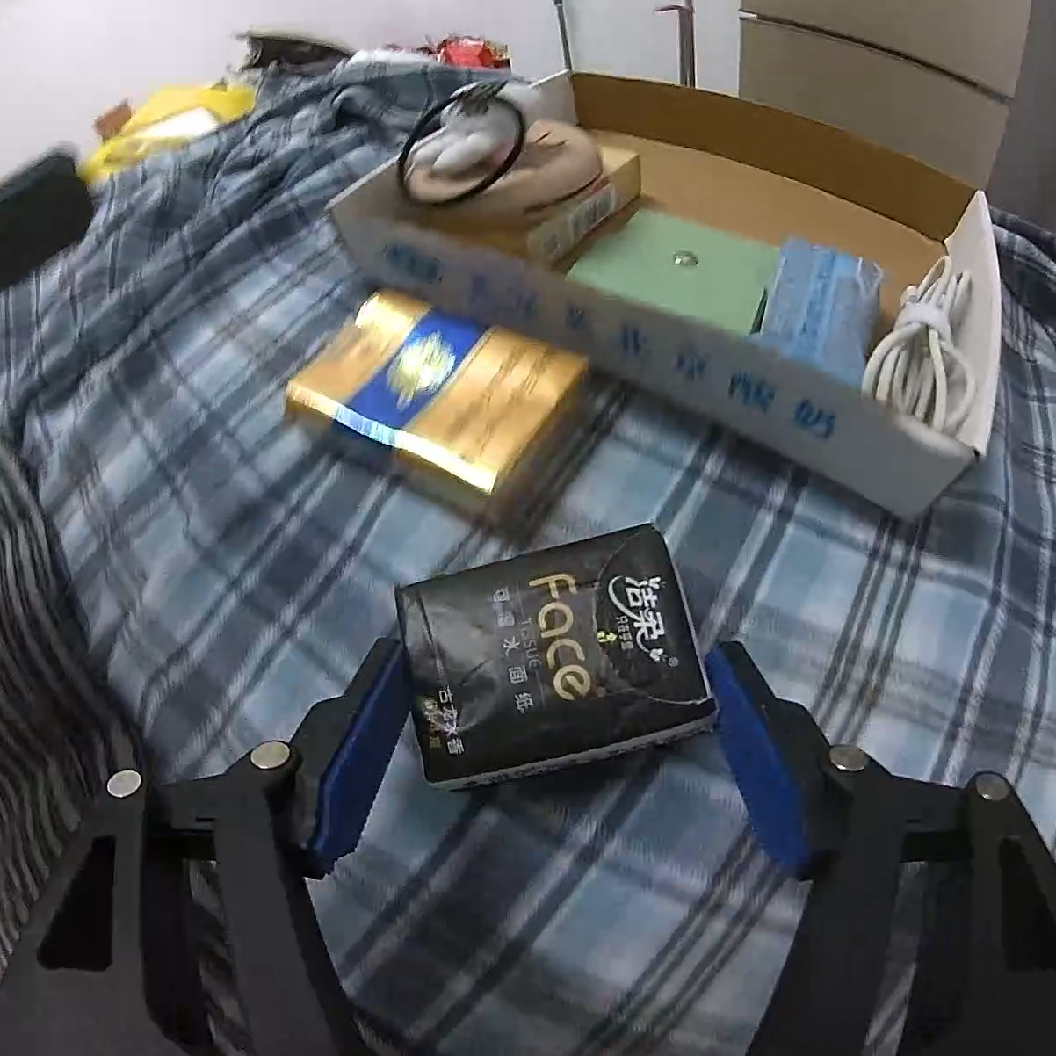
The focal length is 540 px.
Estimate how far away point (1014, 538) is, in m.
0.126
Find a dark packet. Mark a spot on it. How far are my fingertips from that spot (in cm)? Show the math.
Where the fingertips would meet: pixel (557, 657), depth: about 12.9 cm
Dark packet: pixel (557, 657), depth: about 10.9 cm
Forward = object depth - fingertip depth = 10.9 - 12.9 = -2.0 cm
Right of the fingertips: about 0.0 cm
Down from the fingertips: about -0.6 cm
Distance = sqrt(forward^2 + right^2 + down^2) = sqrt((-2.0)^2 + 0.0^2 + (-0.6)^2) = 2.1 cm
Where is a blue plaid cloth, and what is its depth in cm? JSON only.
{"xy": [562, 946], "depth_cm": 9.4}
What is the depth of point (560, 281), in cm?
14.2
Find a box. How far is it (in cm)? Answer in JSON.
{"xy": [763, 173], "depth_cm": 22.8}
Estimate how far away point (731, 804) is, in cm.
10.8
